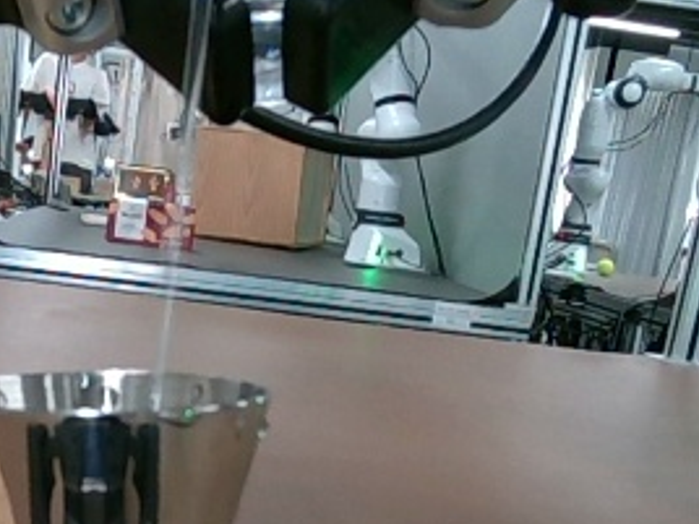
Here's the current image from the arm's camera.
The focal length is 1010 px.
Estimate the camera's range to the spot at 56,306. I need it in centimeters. about 120.9 centimeters
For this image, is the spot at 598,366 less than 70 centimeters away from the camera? nope
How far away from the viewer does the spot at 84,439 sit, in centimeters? about 11.4 centimeters
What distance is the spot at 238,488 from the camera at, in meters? about 0.130 meters
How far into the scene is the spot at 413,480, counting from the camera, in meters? about 0.653 meters
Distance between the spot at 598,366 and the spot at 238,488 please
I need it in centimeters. about 130.6 centimeters
